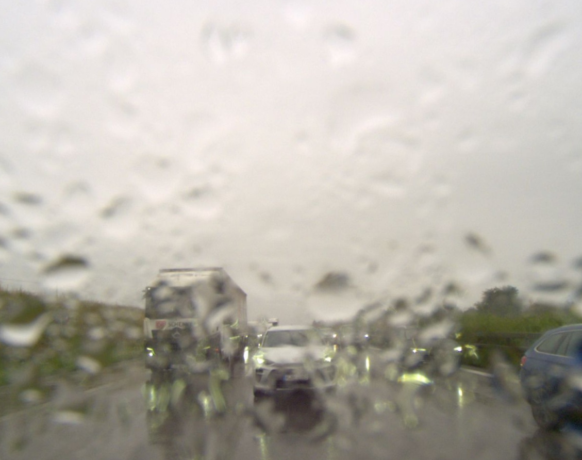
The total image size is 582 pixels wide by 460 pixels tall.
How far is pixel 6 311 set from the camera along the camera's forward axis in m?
25.7

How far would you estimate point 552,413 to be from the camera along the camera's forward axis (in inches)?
232

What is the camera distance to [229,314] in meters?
20.3

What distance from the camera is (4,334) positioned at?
21.9m

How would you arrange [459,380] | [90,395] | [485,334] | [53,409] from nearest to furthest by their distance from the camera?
1. [53,409]
2. [90,395]
3. [459,380]
4. [485,334]

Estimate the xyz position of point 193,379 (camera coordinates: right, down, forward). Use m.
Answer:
(-3.21, 4.83, 14.64)

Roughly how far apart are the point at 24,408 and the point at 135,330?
104ft

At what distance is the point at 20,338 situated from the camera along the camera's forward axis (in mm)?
22727

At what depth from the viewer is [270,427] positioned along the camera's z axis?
7347mm

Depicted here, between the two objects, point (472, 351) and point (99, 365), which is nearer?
point (472, 351)

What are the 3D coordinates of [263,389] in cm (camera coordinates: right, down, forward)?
(-57, 326, 921)

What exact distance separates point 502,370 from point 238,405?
9.10m

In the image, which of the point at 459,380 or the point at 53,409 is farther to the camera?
the point at 459,380

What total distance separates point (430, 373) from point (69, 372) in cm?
1409

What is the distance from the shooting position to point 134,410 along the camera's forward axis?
9162 mm

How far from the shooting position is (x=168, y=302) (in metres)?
17.4

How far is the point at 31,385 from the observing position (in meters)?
15.5

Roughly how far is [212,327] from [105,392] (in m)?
4.53

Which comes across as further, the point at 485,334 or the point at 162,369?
the point at 485,334

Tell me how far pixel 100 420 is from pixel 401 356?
10.6 metres

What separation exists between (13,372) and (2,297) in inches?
421

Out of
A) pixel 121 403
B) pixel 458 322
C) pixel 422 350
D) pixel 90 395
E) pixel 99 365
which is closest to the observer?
pixel 121 403

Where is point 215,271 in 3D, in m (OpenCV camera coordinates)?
(-3.08, 1.70, 19.07)
